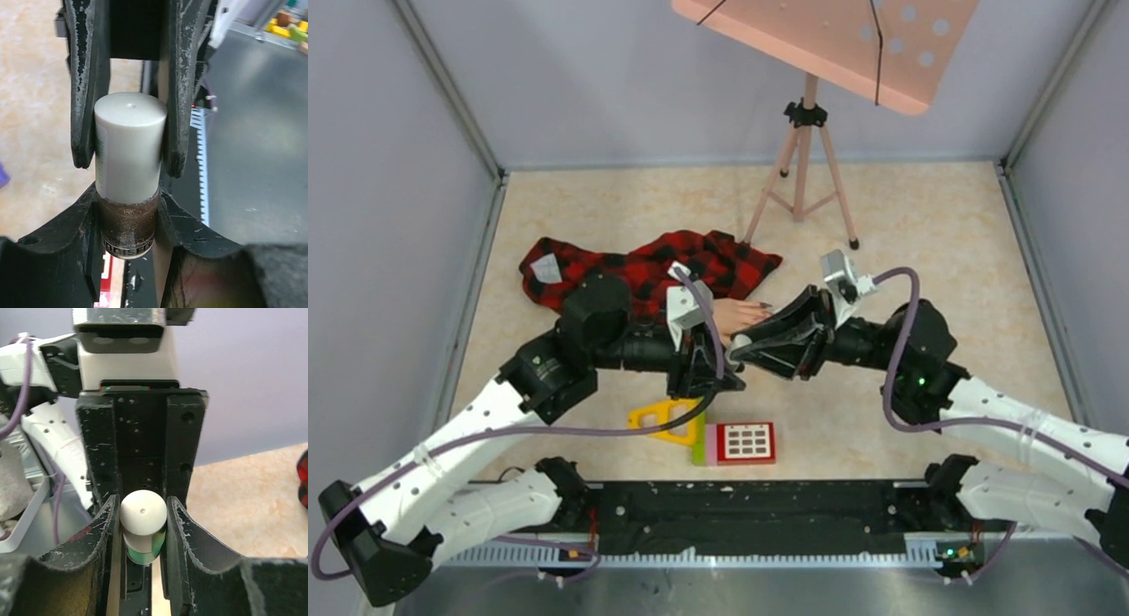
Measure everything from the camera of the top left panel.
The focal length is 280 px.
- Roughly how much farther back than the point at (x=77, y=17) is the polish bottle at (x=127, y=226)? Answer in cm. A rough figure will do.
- 2 centimetres
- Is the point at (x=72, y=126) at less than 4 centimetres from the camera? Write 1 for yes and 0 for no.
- 0
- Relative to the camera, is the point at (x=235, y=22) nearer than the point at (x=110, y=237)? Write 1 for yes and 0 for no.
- 0
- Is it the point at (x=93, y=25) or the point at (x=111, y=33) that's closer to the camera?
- the point at (x=93, y=25)
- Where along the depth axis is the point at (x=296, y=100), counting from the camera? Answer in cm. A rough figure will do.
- 69 centimetres
